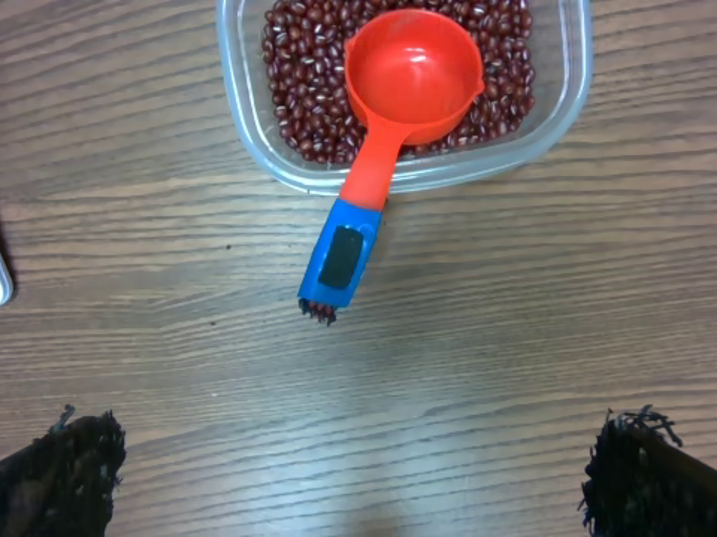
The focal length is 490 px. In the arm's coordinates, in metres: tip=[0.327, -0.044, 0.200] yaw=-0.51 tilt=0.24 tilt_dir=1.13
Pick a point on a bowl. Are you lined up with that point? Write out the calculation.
Bowl: pixel (560, 42)
Spot straight below the gripper: (370, 260)
Error right in the image: about 0.085 m
Error up in the image: about 0.110 m
Image right, in the arm's axes = (cos(yaw), sin(yaw)) = (cos(-0.51), sin(-0.51)) = (0.873, -0.488)
Image up, in the arm's axes = (-sin(yaw), cos(yaw)) = (0.488, 0.873)
Move = error right * image right + error up * image up = 0.085 * (0.873, -0.488) + 0.110 * (0.488, 0.873) = (0.128, 0.055) m
New position = tip + move = (0.327, -0.044) + (0.128, 0.055) = (0.455, 0.011) m
Distance to move = sqrt(0.128^2 + 0.055^2) = 0.139 m
Lined up (within 0.02 m)? 0.139 >= 0.02, so no
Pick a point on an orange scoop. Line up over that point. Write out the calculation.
Orange scoop: pixel (414, 60)
Spot straight below the gripper: (370, 260)
Error right in the image: about 0.021 m
Error up in the image: about 0.109 m
Image right, in the arm's axes = (cos(yaw), sin(yaw)) = (cos(-0.51), sin(-0.51)) = (0.873, -0.488)
Image up, in the arm's axes = (-sin(yaw), cos(yaw)) = (0.488, 0.873)
Move = error right * image right + error up * image up = 0.021 * (0.873, -0.488) + 0.109 * (0.488, 0.873) = (0.072, 0.085) m
New position = tip + move = (0.327, -0.044) + (0.072, 0.085) = (0.399, 0.041) m
Distance to move = sqrt(0.072^2 + 0.085^2) = 0.111 m
Lined up before the move (within 0.02 m)? 0.111 >= 0.02, so no
